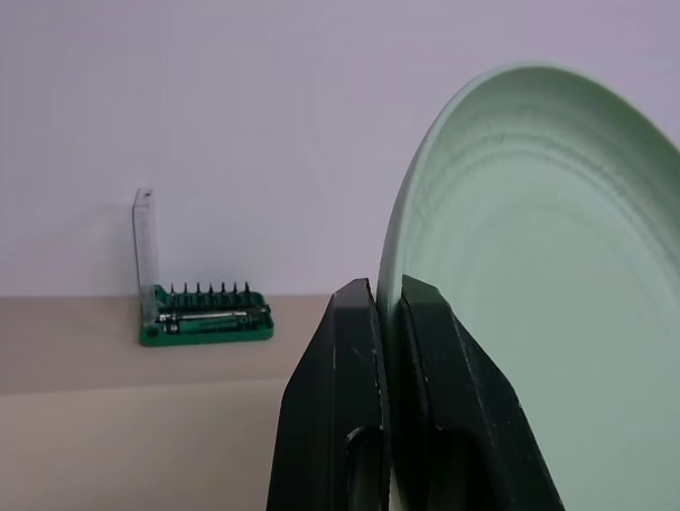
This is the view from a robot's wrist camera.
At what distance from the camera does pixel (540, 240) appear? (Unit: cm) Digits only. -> 15.2
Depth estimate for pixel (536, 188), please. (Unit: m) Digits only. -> 0.155
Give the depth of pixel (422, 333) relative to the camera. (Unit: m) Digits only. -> 0.072
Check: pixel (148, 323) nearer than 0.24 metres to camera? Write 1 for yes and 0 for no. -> 0
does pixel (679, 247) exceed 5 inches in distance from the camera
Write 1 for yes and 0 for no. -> 1
